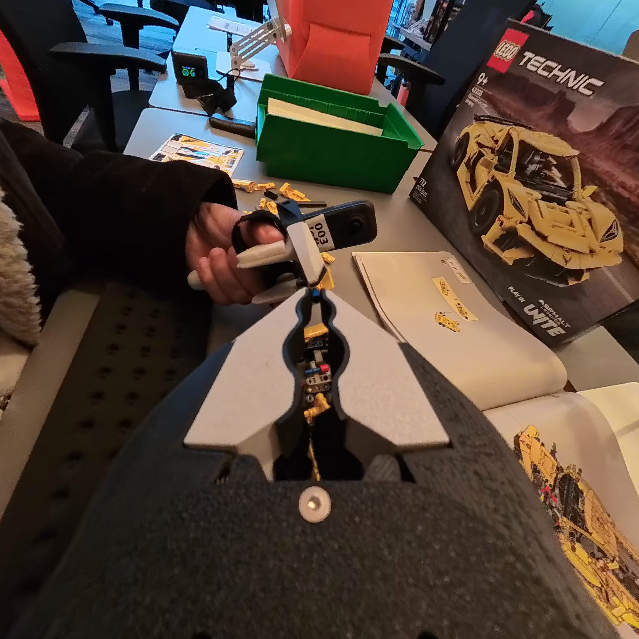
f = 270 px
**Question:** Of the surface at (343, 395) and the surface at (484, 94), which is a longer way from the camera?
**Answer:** The surface at (484, 94), by depth.

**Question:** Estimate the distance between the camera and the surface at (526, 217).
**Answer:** Somewhere near 38.0 cm.

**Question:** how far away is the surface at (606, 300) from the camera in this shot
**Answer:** That's 31.8 cm.

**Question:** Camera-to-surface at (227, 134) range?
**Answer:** 56.5 cm from the camera.

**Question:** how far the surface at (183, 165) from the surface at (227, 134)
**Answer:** Best guess: 40.6 cm.

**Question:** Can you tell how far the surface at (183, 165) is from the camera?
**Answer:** About 24.9 cm from the camera.

